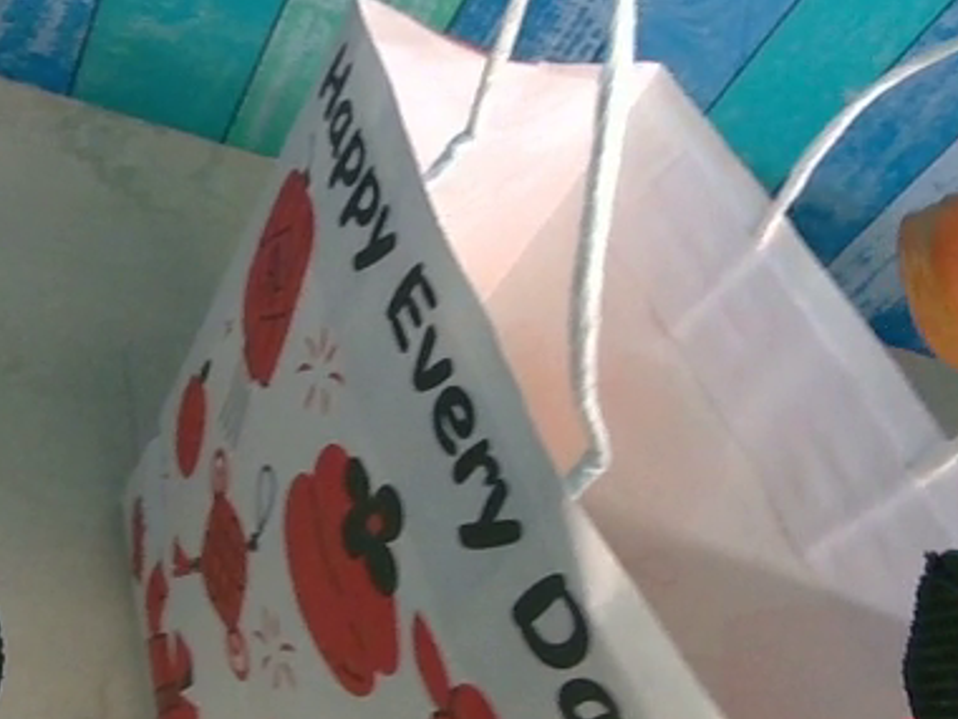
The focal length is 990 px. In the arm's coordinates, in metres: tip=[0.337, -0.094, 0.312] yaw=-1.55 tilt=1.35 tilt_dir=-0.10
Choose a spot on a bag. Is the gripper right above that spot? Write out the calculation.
Bag: at (427, 659)
Spot straight below the gripper: below the picture
Offset right in the picture ≈ 0.046 m
Offset up in the picture ≈ 0.051 m
Picture right, in the arm's axes = (cos(yaw), sin(yaw)) = (cos(-1.55), sin(-1.55)) = (0.021, -1.000)
Picture up, in the arm's axes = (-sin(yaw), cos(yaw)) = (1.000, 0.021)
Move = offset right × picture right + offset up × picture up = 0.046 × (0.021, -1.000) + 0.051 × (1.000, 0.021) = (0.052, -0.045) m
New position = tip + move = (0.337, -0.094) + (0.052, -0.045) = (0.389, -0.139) m
Distance to move = √(0.052² + (-0.045)²) = 0.069 m
Lined up (within 0.02 m)? 0.069 ≥ 0.02, so no
